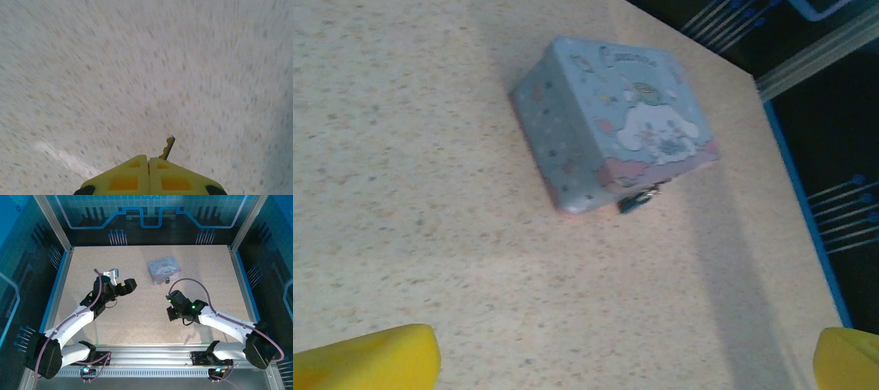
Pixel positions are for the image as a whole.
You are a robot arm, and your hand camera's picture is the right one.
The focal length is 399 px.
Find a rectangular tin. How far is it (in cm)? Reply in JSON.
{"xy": [620, 120], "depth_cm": 31.8}
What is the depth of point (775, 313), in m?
0.517
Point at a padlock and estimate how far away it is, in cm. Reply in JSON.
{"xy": [638, 201], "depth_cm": 37.5}
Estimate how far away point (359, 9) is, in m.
0.286
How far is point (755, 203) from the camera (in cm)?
60.0
